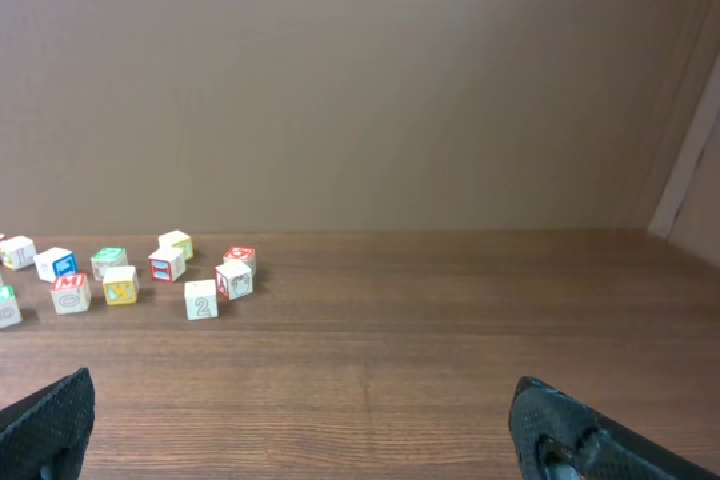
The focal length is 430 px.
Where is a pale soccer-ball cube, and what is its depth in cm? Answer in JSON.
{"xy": [202, 302], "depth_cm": 43.2}
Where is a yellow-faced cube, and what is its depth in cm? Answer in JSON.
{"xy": [122, 275], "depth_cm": 46.2}
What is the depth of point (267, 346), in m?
0.40
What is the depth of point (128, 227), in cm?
62.9
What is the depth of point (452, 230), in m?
0.64
